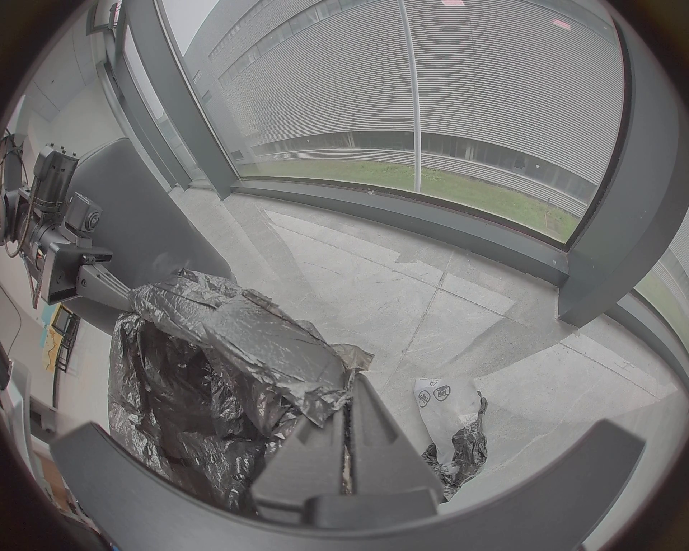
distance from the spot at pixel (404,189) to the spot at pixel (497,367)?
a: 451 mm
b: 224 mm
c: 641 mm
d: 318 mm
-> a: 451 mm
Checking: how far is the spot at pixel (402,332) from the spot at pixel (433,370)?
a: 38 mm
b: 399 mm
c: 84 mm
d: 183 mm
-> c: 84 mm
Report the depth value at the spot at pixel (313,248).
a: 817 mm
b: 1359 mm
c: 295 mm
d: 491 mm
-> d: 491 mm
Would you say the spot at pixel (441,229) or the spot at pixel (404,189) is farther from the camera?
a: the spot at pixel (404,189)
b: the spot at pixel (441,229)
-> a: the spot at pixel (404,189)
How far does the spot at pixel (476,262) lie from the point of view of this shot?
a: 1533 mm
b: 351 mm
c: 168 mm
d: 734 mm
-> b: 351 mm
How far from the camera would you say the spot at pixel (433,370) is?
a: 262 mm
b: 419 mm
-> a: 262 mm
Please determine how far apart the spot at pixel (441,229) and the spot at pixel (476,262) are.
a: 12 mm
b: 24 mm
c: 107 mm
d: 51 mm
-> c: 107 mm
